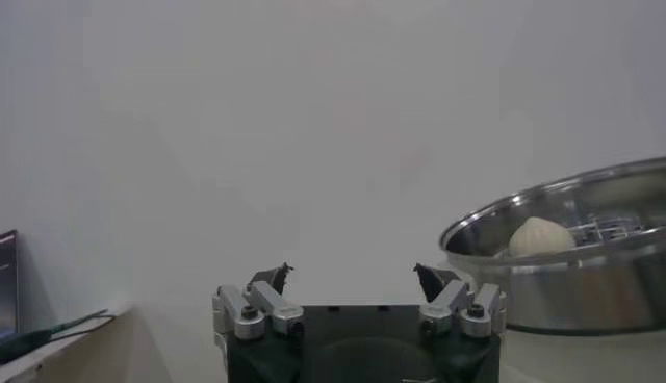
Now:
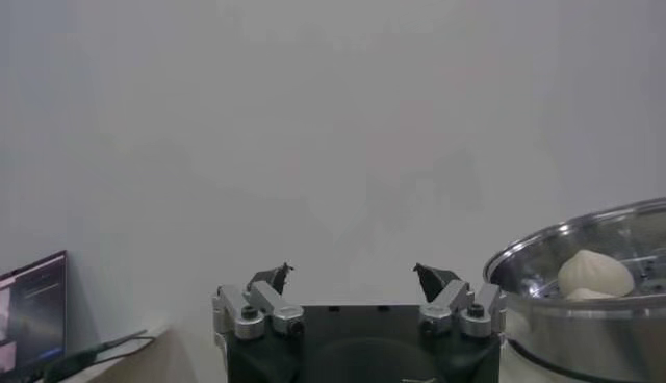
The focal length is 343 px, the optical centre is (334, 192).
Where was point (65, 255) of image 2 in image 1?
[15, 235]
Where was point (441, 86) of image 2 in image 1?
[407, 62]
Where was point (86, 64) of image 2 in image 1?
[29, 26]
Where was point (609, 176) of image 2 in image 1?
[561, 152]
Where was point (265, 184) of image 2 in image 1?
[230, 159]
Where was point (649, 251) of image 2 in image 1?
[591, 218]
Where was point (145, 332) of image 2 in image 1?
[105, 311]
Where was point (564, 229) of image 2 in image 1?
[516, 200]
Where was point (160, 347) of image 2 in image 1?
[122, 325]
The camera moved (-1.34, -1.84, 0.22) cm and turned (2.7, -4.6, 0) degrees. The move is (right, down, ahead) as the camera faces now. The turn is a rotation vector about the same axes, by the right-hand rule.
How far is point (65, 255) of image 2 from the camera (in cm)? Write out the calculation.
Same point in image 1: (15, 235)
Lens distortion: small
Without the rotation = (15, 235) rotated by (-2.7, 4.6, 0) degrees = (61, 248)
Disparity in y = 248 - 255 = -7 px, too small to triangulate
Estimated depth ≈ 80.1 cm
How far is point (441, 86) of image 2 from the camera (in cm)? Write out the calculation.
Same point in image 1: (407, 62)
Lens distortion: small
Without the rotation = (407, 62) rotated by (-2.7, 4.6, 0) degrees = (435, 78)
Disparity in y = 78 - 86 = -8 px, too small to triangulate
Estimated depth ≈ 65.6 cm
